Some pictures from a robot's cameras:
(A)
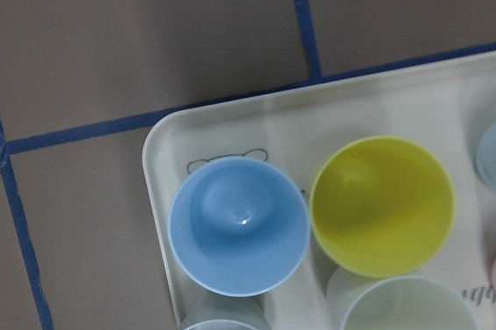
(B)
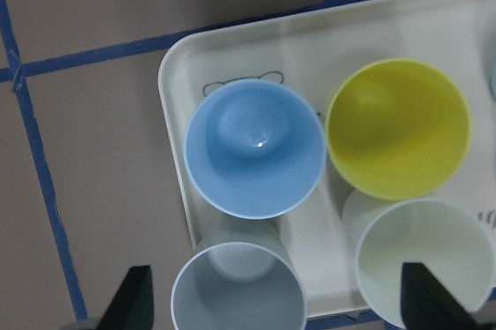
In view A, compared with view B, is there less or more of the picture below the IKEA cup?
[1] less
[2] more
1
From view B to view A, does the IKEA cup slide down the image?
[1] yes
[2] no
1
